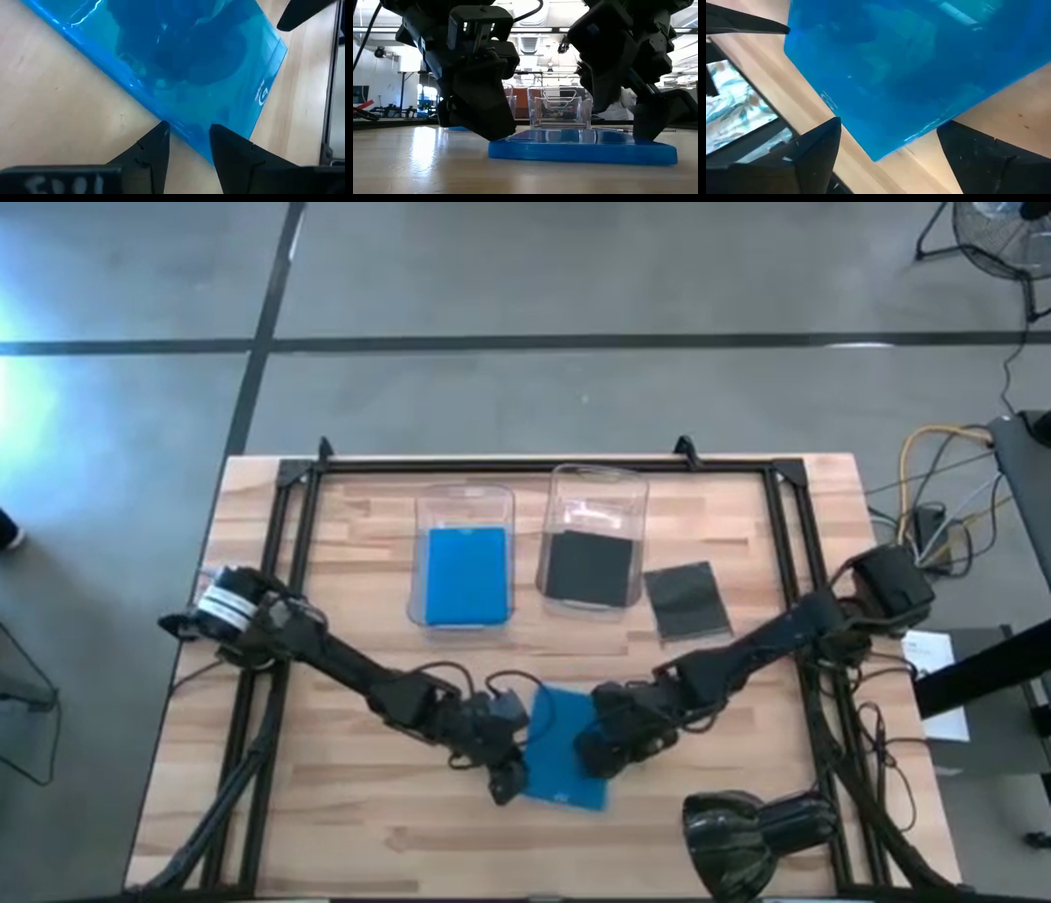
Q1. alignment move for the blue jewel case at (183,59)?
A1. Approximately 0.3cm left and 3.8cm up.

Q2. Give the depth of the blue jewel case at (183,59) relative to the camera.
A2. Depth: 12.9cm.

